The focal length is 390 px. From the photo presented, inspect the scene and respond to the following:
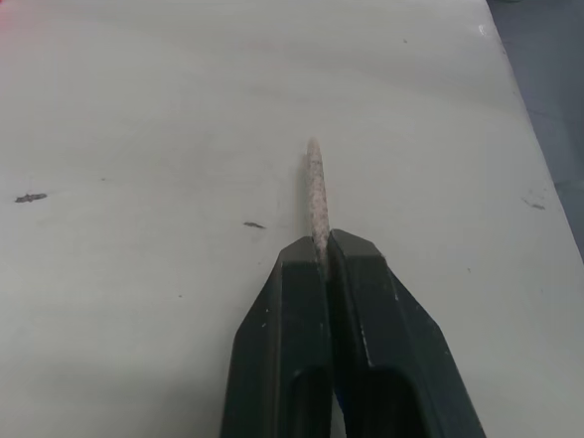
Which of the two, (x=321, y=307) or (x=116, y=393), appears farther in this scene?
(x=116, y=393)

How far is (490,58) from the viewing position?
0.199 meters

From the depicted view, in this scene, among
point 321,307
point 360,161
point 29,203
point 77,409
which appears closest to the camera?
point 321,307

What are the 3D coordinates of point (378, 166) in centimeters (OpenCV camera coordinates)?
(3.1, -1.9, 13.8)

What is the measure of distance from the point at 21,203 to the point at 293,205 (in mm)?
79

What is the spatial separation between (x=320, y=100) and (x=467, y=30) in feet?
0.391

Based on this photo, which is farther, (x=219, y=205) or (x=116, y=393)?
(x=219, y=205)

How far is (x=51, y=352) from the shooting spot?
9.1cm

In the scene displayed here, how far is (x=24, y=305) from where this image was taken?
0.313 ft

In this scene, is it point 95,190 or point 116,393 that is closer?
point 116,393

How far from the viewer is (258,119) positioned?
141 mm

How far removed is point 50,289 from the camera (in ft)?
0.323

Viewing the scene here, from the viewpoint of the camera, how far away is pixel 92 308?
0.320 ft

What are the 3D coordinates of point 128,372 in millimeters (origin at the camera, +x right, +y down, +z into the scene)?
(-38, 36, 91)

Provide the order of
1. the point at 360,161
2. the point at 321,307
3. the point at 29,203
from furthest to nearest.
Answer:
the point at 360,161 → the point at 29,203 → the point at 321,307

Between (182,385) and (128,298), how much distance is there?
26 millimetres

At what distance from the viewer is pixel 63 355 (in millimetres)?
91

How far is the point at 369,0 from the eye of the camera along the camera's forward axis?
0.693 ft

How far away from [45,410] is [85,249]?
3.9cm

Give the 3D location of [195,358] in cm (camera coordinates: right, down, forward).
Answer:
(-2.3, 3.4, 9.5)

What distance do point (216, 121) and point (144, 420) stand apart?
9.4 cm

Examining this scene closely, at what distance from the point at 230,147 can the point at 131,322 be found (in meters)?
0.064

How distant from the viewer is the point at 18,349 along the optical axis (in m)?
0.090
